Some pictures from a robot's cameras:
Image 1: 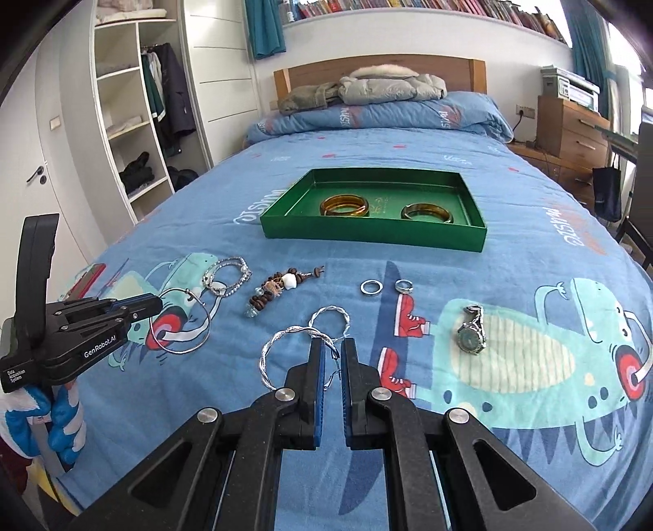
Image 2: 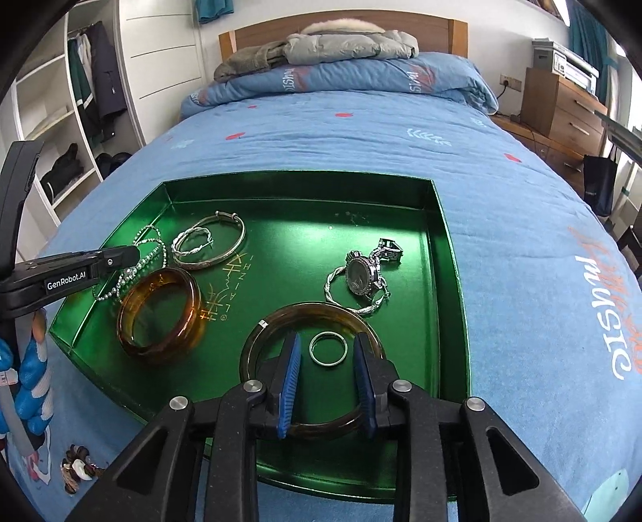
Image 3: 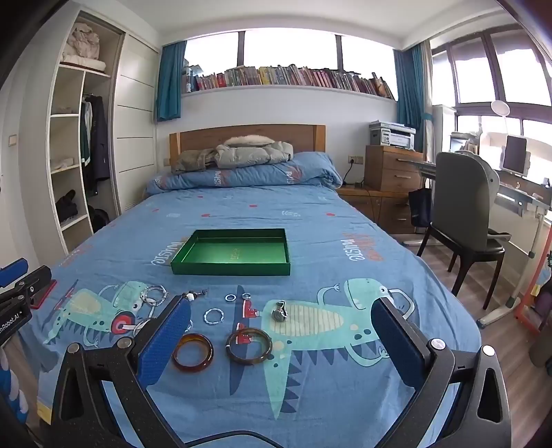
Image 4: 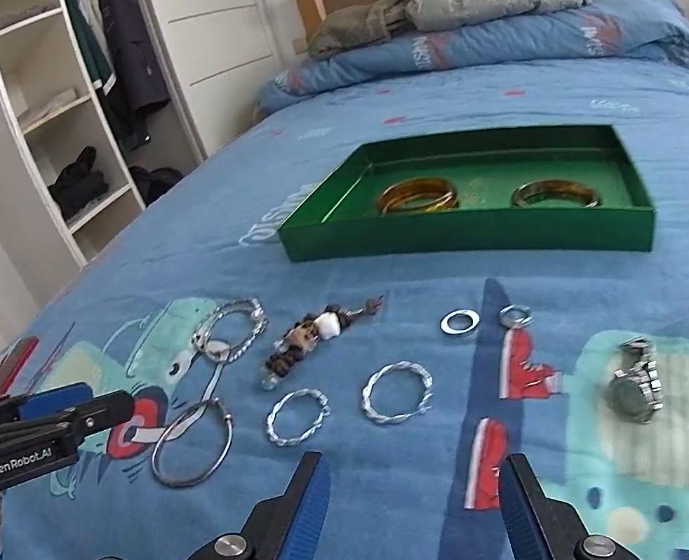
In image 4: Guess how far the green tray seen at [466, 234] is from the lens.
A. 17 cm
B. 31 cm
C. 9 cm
B
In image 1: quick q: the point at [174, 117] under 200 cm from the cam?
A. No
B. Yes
B
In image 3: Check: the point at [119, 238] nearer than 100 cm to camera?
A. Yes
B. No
A
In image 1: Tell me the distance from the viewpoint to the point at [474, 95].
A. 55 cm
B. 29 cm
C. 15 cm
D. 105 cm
D
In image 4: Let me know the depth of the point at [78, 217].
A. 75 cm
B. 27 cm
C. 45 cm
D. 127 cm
D
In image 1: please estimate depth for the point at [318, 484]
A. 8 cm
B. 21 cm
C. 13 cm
C
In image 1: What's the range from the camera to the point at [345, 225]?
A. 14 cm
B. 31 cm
B
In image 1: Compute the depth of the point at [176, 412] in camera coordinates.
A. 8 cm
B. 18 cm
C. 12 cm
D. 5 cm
B
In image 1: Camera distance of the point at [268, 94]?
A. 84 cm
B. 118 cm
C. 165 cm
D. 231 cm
C
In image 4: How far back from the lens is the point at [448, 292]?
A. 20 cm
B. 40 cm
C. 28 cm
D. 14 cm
C
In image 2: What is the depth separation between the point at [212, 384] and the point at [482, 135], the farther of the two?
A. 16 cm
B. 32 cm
B
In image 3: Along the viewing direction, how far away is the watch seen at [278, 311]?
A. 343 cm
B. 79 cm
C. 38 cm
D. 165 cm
C
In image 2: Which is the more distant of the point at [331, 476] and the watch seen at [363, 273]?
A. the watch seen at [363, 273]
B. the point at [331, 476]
A
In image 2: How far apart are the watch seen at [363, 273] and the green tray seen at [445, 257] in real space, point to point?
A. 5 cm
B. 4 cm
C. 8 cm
A
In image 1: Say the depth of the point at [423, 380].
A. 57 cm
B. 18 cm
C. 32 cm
B
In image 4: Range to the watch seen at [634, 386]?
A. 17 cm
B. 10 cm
A
